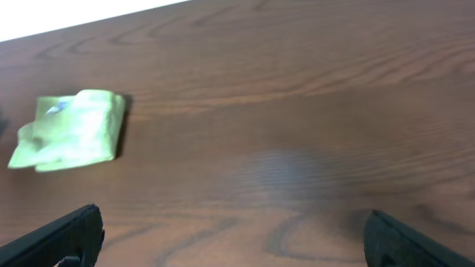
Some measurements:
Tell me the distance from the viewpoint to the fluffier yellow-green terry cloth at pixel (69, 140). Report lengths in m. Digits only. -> 0.411
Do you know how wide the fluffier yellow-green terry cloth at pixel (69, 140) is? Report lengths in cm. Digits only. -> 17.2
